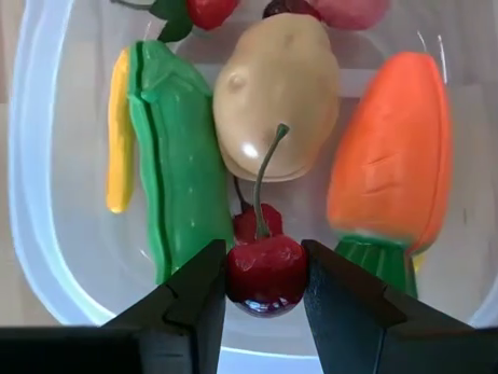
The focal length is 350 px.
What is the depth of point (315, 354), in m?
0.150
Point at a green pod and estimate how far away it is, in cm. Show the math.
Position in the image: (183, 172)
Edge pixels: (140, 163), (219, 152)
Apparent size = sqrt((219 - 140)**2 + (163 - 152)**2) = 80 px
Physical size ~ 2.8 cm
Depth = focal length * physical size / apparent size = 350 * 2.8 / 80 = 12.2 cm
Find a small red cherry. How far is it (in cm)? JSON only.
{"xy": [267, 262], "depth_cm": 9.3}
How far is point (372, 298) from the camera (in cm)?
7.0
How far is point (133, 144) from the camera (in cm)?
13.6
